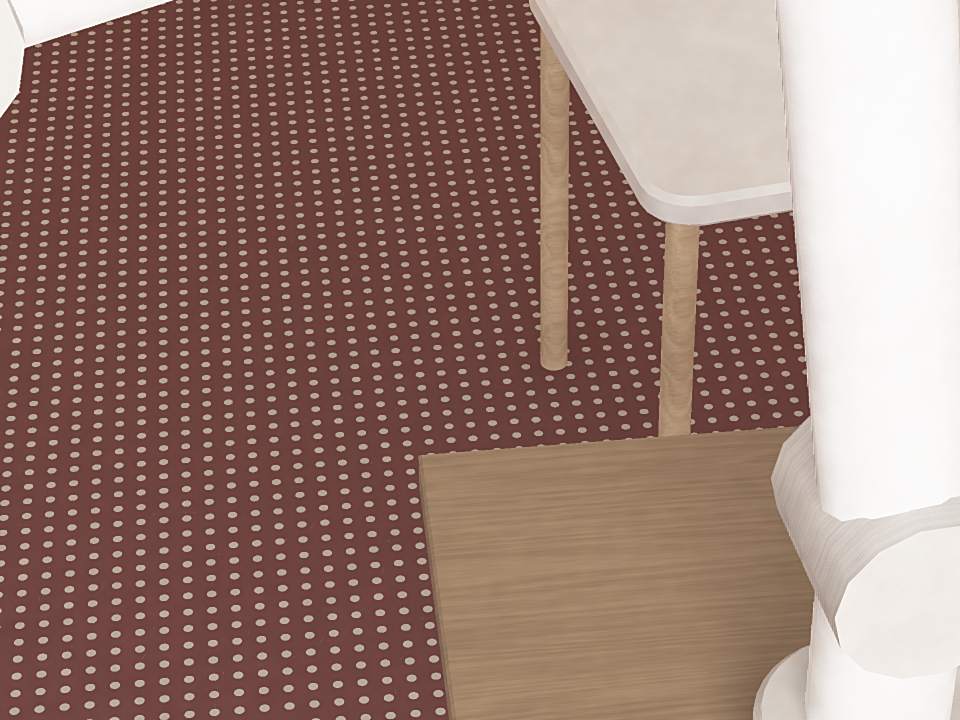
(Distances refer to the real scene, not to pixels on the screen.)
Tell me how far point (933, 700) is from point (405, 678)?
1.051 metres

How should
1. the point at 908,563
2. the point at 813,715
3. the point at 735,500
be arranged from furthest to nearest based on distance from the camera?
the point at 735,500 > the point at 813,715 > the point at 908,563

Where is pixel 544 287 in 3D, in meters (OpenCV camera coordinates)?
(0.065, -0.074, 2.558)

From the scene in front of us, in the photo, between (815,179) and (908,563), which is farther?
(908,563)

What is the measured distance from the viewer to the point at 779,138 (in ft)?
6.936

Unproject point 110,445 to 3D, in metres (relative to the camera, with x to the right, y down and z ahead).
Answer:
(-0.371, 0.086, 2.531)

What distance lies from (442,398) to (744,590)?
1.167 metres

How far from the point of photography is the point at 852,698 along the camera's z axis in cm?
125.6

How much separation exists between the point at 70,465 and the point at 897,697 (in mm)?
1402

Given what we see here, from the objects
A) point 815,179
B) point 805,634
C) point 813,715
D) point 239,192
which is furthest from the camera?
point 239,192

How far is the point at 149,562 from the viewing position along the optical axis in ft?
7.845

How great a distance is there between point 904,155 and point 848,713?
340 millimetres

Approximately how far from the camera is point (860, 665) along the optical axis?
1.206 m

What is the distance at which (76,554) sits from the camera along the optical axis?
240.2cm

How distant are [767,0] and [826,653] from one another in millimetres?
1149

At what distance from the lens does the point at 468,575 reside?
144.9cm

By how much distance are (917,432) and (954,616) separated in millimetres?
108

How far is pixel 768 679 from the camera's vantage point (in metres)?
1.330

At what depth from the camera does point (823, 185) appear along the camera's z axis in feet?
3.503

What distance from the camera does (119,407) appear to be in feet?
8.464

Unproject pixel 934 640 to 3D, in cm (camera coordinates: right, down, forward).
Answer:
(21.7, 13.4, 120.5)

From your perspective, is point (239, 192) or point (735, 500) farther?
point (239, 192)
